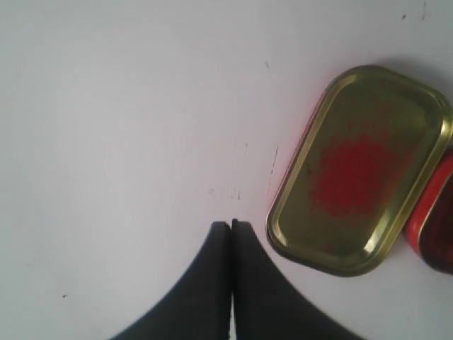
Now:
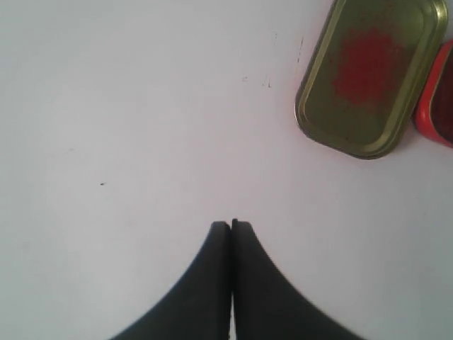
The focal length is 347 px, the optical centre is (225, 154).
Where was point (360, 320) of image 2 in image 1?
out of view
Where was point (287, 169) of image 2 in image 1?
hidden
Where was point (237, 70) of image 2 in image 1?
[202, 182]
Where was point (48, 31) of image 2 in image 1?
out of view
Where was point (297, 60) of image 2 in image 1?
[271, 169]
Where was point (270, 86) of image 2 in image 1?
[239, 197]
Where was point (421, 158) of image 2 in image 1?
[408, 266]
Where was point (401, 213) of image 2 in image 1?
[382, 319]
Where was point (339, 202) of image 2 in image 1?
hidden
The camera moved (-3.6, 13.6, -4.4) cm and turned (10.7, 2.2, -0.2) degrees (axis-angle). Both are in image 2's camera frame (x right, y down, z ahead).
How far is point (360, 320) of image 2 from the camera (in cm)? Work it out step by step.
In image 1: out of view, so can't triangulate
Depth ≈ 30.9 cm
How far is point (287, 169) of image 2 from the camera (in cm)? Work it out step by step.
In image 1: hidden, so can't triangulate
Depth ≈ 29.8 cm
